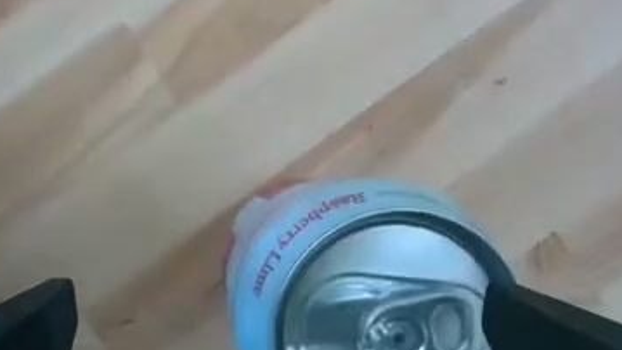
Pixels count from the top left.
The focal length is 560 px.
Judging by depth only, is the upright raspberry-lime can at pixel (375,314) nearer to the viewer than the point at (510,219)? Answer yes or no.
Yes

I need to know: is the point at (468,278) over 6 cm from the camera? Answer yes or no.
Yes

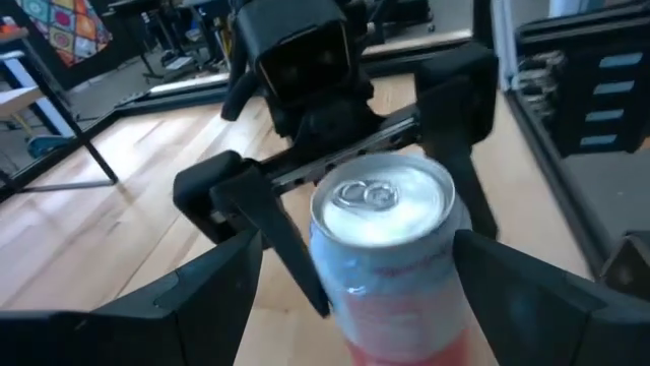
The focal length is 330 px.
Judging by depth only, is the point at (116,97) nearer to the viewer than the can at pixel (391,253)? Answer yes or no.
No

I need to know: is the point at (293,272) over 10 cm from the camera? Answer yes or no.
Yes

